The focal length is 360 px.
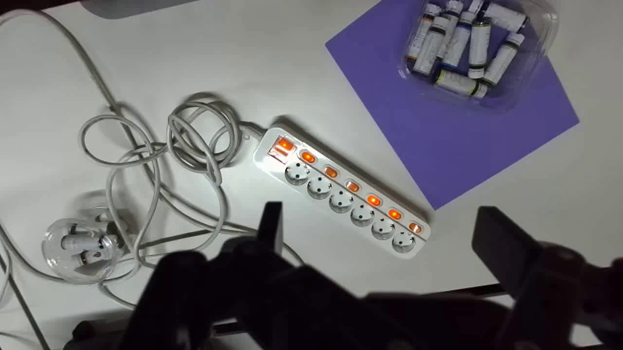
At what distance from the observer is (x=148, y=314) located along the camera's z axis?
0.09 m

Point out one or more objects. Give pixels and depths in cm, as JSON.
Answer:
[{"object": "purple sheet", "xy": [438, 150], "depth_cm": 57.9}, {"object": "power strip", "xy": [341, 184], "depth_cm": 56.4}]

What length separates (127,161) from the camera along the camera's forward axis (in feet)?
1.94

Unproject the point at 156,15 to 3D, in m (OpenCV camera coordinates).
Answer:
(-0.229, -0.235, 0.522)

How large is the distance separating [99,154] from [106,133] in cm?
4.0

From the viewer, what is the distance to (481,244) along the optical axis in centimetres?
15.5

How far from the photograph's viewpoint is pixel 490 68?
513mm

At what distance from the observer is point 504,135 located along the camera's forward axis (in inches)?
22.43

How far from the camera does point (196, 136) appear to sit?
55.2cm

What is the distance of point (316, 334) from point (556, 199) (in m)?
0.67

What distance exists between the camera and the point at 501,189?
601mm

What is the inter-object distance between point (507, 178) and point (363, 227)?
25.4cm

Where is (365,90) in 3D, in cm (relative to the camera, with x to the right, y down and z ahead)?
(8.0, -13.3, 55.0)

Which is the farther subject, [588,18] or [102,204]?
[102,204]

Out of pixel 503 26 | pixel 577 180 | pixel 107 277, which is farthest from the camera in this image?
pixel 107 277

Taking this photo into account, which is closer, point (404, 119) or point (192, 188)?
point (404, 119)

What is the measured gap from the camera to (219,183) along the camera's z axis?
22.66 inches

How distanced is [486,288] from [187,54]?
65.4cm
